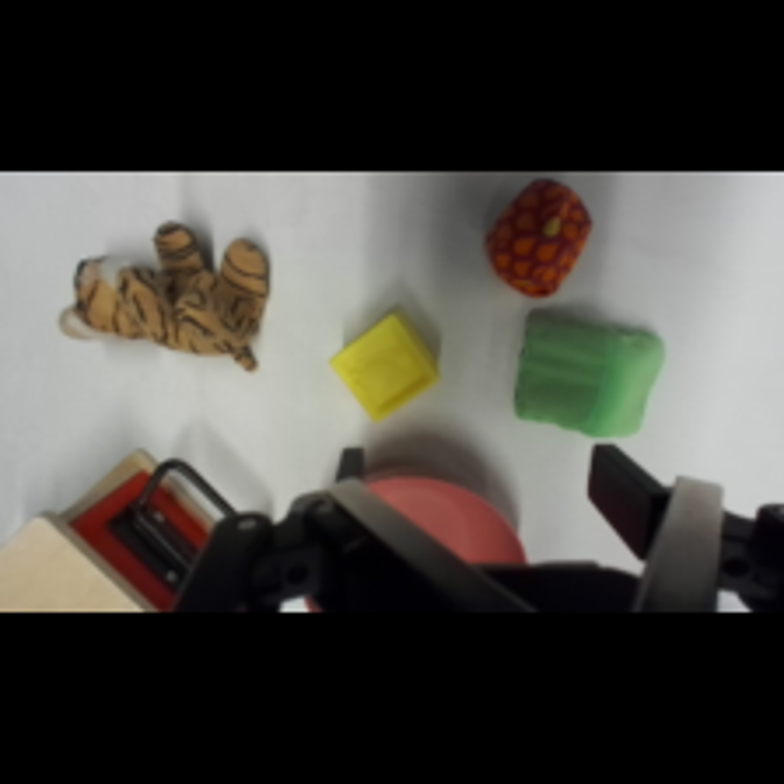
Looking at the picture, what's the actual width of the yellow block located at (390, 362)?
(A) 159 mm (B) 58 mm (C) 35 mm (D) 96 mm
(B) 58 mm
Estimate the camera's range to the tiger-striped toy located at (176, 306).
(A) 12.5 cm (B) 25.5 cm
(B) 25.5 cm
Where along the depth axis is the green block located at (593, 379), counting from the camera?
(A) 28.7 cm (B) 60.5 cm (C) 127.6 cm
(A) 28.7 cm
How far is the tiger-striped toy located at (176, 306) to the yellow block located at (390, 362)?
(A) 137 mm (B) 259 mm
(A) 137 mm
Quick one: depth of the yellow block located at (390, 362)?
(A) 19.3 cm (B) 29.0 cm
(B) 29.0 cm
